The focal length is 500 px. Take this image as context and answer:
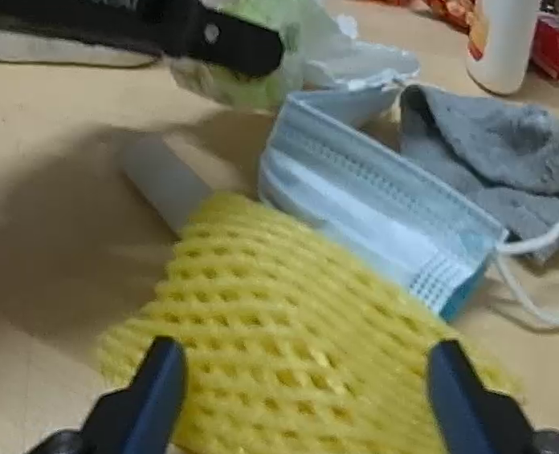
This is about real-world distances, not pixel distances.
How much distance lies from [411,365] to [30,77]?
315mm

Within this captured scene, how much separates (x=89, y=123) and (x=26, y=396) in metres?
0.161

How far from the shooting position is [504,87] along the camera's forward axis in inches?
10.49

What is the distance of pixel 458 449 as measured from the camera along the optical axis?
8.6cm

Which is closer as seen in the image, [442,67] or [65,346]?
[65,346]

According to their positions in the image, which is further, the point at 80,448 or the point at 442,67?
the point at 442,67

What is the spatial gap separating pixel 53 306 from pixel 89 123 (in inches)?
5.04

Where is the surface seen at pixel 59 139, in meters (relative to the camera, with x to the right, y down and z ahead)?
(-0.115, -0.045, 0.236)

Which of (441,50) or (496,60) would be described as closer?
(496,60)

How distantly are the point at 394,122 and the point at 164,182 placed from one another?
121 millimetres

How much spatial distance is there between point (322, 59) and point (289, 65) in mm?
15

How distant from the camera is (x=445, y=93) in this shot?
0.214 metres

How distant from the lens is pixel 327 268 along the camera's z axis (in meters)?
0.127

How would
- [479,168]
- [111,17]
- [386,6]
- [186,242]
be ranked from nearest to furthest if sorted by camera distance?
[111,17], [186,242], [479,168], [386,6]

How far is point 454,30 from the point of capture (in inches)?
14.55

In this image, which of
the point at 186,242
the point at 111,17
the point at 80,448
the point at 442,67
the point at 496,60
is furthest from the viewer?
the point at 442,67

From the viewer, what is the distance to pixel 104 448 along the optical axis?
0.075 metres

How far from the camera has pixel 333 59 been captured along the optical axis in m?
0.184

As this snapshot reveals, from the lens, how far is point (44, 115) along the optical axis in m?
0.258

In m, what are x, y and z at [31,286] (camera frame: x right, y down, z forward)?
(-0.089, 0.022, 0.160)

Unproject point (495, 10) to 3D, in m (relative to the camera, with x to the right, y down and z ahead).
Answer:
(0.123, -0.125, 0.245)

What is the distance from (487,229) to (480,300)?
30mm

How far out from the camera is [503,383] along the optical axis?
4.66 inches
